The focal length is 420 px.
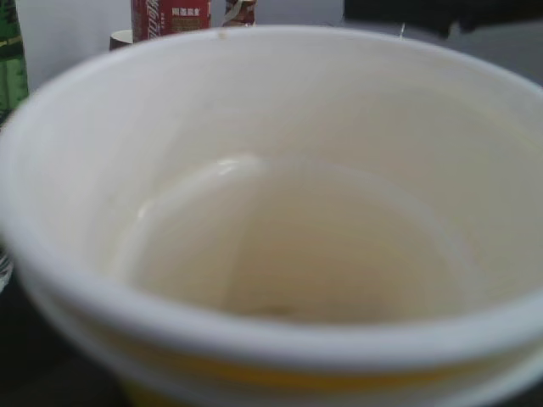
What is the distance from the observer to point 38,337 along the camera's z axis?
0.704 ft

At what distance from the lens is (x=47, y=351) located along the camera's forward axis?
20.8 centimetres

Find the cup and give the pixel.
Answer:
(280, 237)
